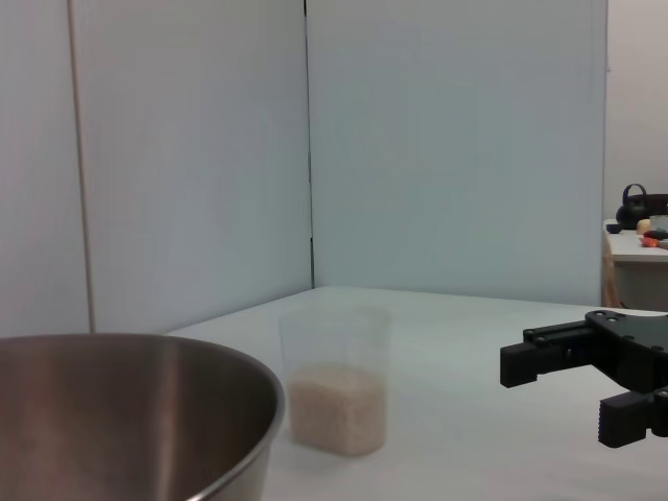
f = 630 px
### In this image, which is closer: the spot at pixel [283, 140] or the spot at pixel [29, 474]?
The spot at pixel [29, 474]

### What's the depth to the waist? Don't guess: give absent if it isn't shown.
absent

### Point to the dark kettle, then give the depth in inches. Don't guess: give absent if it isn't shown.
[633, 206], 74.8 in

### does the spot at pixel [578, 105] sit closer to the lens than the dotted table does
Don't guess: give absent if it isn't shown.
absent

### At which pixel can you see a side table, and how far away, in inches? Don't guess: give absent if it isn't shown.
[630, 245], 61.7 in

